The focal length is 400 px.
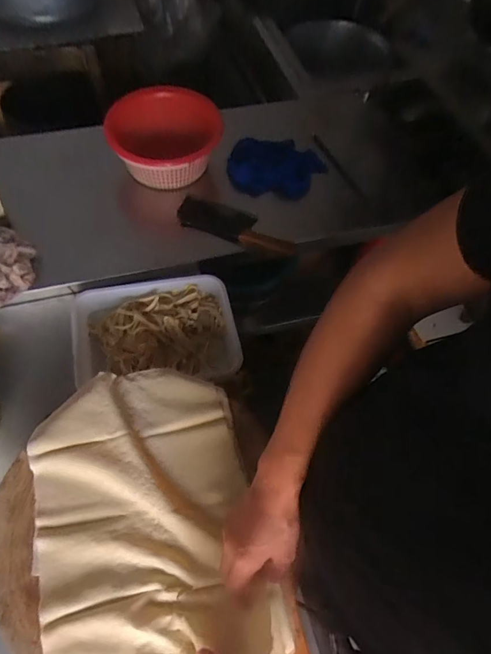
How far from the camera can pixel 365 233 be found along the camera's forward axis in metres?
0.883

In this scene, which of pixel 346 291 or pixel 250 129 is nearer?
pixel 346 291

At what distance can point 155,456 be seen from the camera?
526 mm

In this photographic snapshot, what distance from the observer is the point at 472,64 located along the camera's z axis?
82.1 cm

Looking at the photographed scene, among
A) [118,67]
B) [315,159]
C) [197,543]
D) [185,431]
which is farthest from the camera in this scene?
[118,67]

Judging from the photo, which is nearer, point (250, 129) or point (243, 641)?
point (243, 641)

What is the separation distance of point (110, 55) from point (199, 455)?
1211 millimetres

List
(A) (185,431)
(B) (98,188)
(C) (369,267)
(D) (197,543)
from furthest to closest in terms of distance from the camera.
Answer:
(B) (98,188) → (A) (185,431) → (D) (197,543) → (C) (369,267)

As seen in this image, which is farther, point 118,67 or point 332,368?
point 118,67

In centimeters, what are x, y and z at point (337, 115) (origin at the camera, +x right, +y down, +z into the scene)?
(21.2, -48.8, 103.3)

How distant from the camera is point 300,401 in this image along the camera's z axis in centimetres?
41.2

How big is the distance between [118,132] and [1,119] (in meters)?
0.807

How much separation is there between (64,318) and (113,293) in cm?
11.6

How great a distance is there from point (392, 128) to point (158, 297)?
2.561 feet

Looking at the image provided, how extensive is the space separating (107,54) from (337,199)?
31.09 inches

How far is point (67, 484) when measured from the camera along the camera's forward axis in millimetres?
491

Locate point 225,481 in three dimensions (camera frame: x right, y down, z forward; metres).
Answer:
(-0.027, 0.216, 0.524)

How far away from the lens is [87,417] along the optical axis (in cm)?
52.6

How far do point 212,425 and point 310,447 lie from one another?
0.187 m

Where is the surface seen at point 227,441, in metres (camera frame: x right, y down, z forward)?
(-0.027, 0.167, 0.550)

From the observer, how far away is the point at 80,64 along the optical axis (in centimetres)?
119.7

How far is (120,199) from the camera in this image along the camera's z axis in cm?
88.4

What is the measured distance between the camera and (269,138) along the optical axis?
97.2cm
